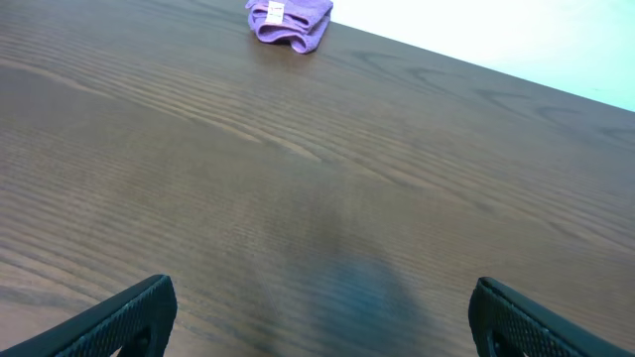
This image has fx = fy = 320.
**Question:** What's the vertical misalignment between the gripper heading and the white tag located at (274, 19), seen in the wrist cam?
**Answer:** Up 7.5 cm

**Question:** What's the vertical misalignment between the gripper heading and the purple cloth located at (301, 29), seen in the wrist cam?
**Answer:** Up 6.3 cm

**Question:** how far left-right is the purple cloth located at (301, 29) relative to the hand
**Answer:** Left 2.5 cm

**Question:** How far does the camera sit from the white tag located at (274, 19)?
**Answer:** 42.7 cm

